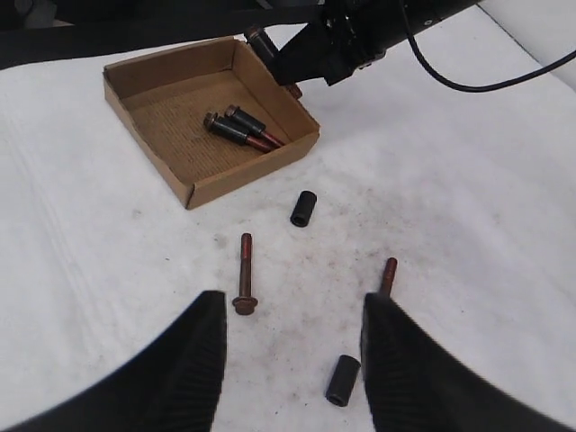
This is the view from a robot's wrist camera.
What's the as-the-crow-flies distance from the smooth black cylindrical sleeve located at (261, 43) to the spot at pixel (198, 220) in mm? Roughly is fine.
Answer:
164
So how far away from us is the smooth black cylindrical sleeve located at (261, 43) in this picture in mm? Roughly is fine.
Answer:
384
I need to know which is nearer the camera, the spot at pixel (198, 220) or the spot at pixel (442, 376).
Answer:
spot at pixel (442, 376)
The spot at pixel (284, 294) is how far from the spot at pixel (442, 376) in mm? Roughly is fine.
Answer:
310
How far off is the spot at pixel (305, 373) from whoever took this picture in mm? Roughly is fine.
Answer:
350
